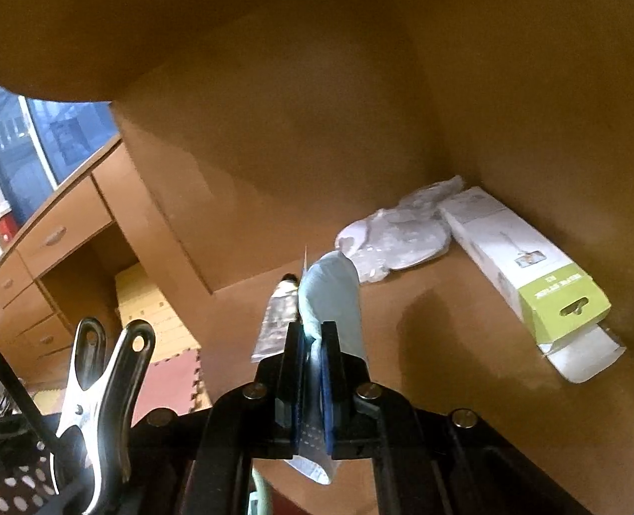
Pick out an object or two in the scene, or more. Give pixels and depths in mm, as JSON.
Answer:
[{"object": "pale blue-white plastic packet", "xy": [331, 291], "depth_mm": 149}]

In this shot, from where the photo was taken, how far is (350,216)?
0.390 meters

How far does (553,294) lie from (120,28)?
0.394 m

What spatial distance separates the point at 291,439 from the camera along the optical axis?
7.3 cm

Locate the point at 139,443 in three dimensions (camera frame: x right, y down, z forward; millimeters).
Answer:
(-48, 51, 62)

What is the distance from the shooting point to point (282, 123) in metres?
0.335

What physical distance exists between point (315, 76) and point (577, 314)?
33.7 cm

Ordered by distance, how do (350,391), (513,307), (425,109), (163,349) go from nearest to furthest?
(350,391) < (513,307) < (425,109) < (163,349)

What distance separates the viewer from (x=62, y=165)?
122.4 centimetres

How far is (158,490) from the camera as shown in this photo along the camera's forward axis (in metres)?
0.051

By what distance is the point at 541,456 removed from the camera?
0.104 meters

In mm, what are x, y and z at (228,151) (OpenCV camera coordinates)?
(-108, -129, 349)

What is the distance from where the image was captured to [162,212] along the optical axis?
0.388m

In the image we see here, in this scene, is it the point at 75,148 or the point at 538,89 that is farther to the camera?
the point at 75,148

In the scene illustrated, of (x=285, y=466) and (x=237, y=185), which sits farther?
(x=237, y=185)

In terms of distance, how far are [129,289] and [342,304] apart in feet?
4.708

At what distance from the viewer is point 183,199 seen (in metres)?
0.377

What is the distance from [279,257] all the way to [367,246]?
0.529ft
